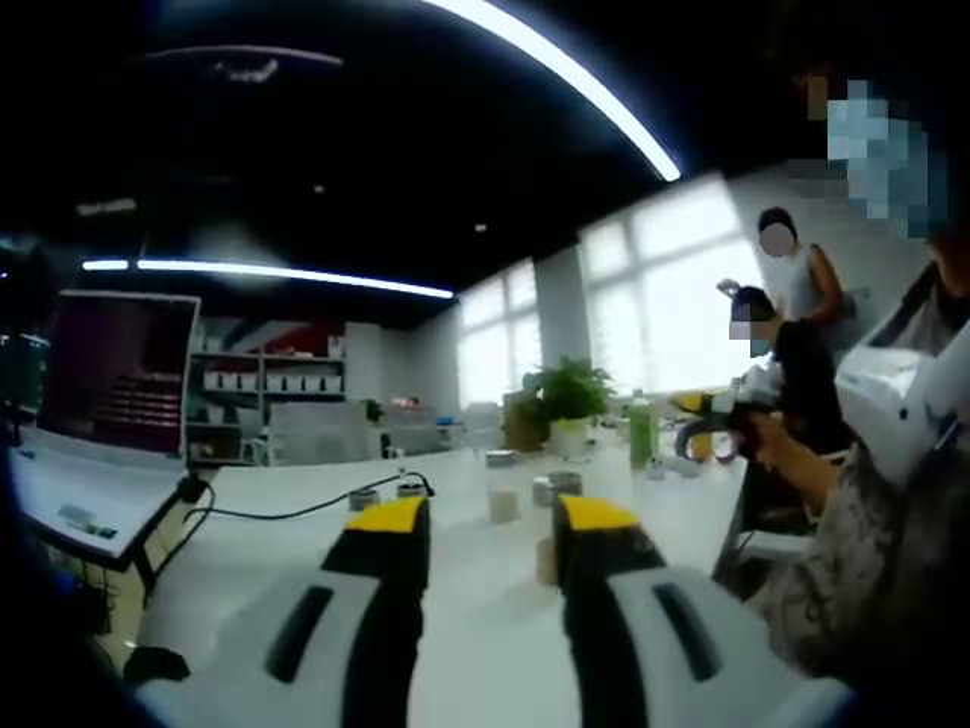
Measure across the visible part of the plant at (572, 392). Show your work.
Real span ≈ 28.2 cm
Endpoints: (544, 412), (604, 370)
Span in pixels = sqrt((604 - 544)^2 + (412 - 370)^2) = 73 px
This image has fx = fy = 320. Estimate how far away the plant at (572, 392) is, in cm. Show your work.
Distance from the camera = focal length * real span / span in pixels = 320 * 28.2 / 73 = 123.6 cm
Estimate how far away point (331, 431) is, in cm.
143.9
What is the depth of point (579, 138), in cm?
205.6
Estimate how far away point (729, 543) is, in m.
0.26
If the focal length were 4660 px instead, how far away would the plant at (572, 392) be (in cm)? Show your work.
Distance from the camera = focal length * real span / span in pixels = 4660 * 28.2 / 73 = 1800.2 cm
